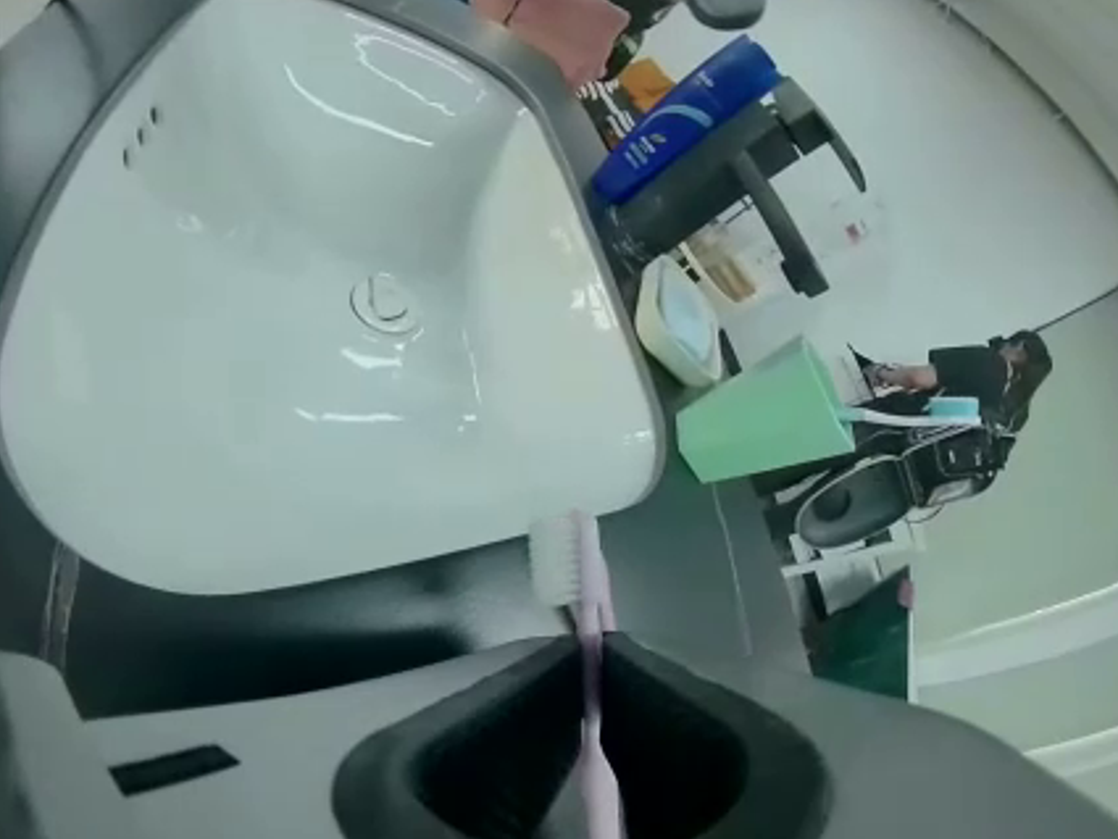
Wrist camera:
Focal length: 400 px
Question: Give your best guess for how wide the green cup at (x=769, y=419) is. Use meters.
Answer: It's about 0.06 m across.

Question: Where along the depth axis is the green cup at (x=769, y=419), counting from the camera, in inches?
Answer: Roughly 8 in.

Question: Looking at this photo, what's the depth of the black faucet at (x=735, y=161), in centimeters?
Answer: It's about 24 cm away.

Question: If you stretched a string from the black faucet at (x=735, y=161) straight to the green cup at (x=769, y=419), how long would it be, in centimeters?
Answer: Looks like 19 cm.

